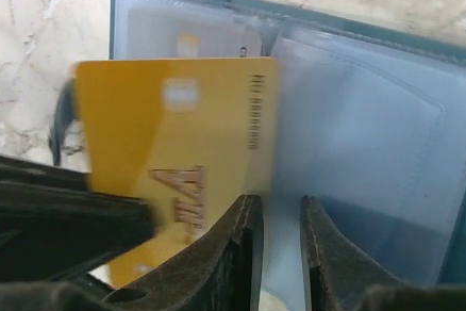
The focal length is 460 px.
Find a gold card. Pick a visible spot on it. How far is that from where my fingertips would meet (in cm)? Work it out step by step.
Where the fingertips would meet: at (281, 207), depth ≈ 14.9 cm
Gold card: at (177, 114), depth ≈ 13.6 cm
Forward = object depth − fingertip depth = 13.6 − 14.9 = -1.3 cm
Right of the fingertips ≈ -3.0 cm
Down from the fingertips ≈ -2.9 cm
Total distance = √(forward² + right² + down²) = √((-1.3)² + (-3.0)² + (-2.9)²) = 4.4 cm
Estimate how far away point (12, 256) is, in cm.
12.8
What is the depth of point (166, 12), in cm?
17.0
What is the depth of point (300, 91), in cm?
14.6
